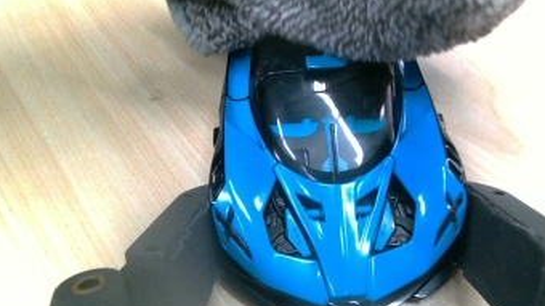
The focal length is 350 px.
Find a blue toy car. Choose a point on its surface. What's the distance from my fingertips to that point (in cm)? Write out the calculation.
Where the fingertips would meet: pixel (334, 205), depth ≈ 11.2 cm
Blue toy car: pixel (339, 197), depth ≈ 7.6 cm
Ahead = object depth - fingertip depth = 7.6 - 11.2 = -3.6 cm
Right of the fingertips ≈ -0.2 cm
Down from the fingertips ≈ -0.4 cm
Distance = √(ahead² + right² + down²) = √((-3.6)² + (-0.2)² + (-0.4)²) = 3.6 cm
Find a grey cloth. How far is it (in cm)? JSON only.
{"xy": [361, 26], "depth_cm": 8.9}
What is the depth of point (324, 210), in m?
0.08
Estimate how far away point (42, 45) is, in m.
0.16
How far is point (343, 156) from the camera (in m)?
0.08
